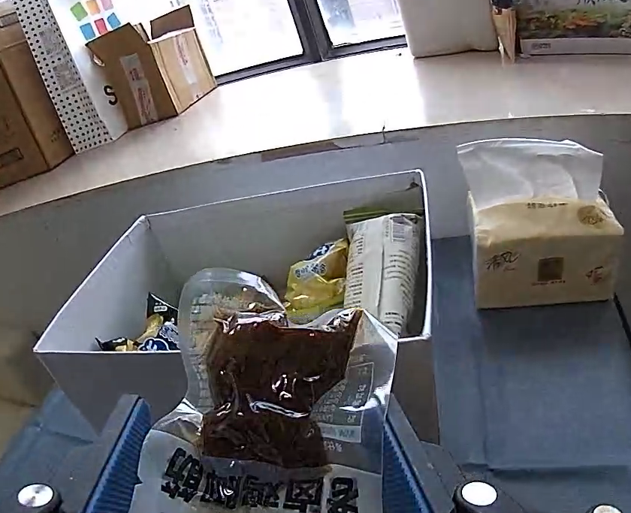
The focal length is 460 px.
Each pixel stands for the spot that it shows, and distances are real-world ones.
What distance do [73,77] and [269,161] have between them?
0.558 metres

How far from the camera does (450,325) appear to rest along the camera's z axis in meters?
0.392

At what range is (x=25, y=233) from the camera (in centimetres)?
67.1

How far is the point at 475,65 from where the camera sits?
0.635 metres

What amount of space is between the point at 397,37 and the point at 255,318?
959 millimetres

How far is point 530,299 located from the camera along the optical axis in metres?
0.377

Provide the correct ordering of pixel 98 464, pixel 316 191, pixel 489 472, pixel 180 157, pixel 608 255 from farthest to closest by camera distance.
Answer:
pixel 180 157 → pixel 316 191 → pixel 608 255 → pixel 489 472 → pixel 98 464

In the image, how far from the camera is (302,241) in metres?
0.440

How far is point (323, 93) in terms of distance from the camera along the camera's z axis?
0.676 metres

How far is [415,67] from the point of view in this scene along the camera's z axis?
699 millimetres

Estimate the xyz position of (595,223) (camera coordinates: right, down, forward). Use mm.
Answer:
(233, -30, 332)

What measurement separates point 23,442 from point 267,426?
41.5 centimetres

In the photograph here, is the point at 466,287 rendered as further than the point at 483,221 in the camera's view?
Yes

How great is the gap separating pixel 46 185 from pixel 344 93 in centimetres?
54.2

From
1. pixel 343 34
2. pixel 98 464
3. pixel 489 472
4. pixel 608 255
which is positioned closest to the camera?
pixel 98 464

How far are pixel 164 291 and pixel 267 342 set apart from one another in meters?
0.397

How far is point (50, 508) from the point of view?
6.1 cm

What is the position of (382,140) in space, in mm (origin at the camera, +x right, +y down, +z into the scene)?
(72, -121, 472)

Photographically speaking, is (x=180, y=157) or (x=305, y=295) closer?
(x=305, y=295)

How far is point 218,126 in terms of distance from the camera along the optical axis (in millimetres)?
664

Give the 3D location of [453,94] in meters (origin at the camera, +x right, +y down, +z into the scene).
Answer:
(0.175, -0.201, 0.533)

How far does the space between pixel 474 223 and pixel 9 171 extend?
3.057 feet
